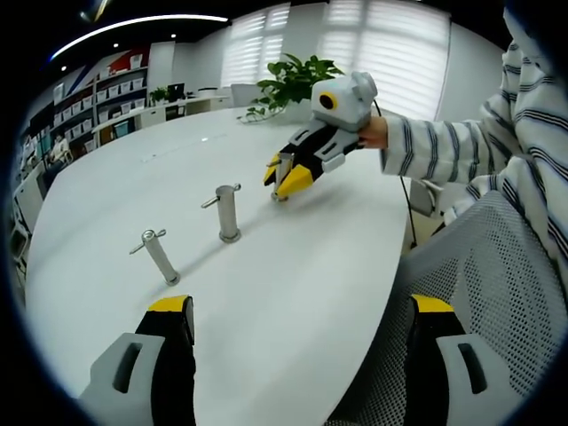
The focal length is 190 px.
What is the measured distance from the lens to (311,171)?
22.9 cm

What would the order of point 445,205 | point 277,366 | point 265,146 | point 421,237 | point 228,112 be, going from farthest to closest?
point 445,205 → point 421,237 → point 228,112 → point 265,146 → point 277,366

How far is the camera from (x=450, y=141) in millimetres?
213

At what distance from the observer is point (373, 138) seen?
24.9cm

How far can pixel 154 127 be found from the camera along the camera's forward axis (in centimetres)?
67.1

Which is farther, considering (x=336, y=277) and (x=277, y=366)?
(x=336, y=277)

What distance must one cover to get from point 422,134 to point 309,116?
2.259 ft

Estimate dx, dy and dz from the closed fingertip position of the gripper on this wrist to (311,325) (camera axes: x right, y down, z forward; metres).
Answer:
(0.009, 0.039, 0.034)

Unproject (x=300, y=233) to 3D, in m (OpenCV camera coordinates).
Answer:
(0.005, 0.021, 0.241)

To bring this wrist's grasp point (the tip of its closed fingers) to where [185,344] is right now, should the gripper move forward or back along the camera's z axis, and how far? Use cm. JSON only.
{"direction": "back", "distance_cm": 5.3}

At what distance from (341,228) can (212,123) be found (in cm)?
74.4

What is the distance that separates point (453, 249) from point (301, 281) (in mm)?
180

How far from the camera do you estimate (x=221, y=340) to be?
12.4 cm

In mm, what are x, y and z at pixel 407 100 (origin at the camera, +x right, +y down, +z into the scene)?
(1325, -1391, 1634)

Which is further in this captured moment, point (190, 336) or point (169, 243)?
point (169, 243)

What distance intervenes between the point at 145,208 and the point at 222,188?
0.173 m

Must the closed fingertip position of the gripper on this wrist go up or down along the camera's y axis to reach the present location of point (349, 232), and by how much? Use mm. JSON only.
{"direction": "up", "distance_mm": 38}

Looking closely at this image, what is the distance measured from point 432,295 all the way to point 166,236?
1.065ft

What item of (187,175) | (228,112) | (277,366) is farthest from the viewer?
(228,112)

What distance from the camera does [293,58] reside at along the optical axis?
644 mm

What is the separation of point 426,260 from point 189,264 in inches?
10.99

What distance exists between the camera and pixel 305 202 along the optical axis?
29.8cm

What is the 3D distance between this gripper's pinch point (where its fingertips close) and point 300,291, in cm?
6.3

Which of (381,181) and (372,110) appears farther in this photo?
(372,110)

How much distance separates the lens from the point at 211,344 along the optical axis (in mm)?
119

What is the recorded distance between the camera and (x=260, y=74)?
258.0 centimetres

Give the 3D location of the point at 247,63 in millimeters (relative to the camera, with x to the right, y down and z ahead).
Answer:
(-936, -2911, 2582)
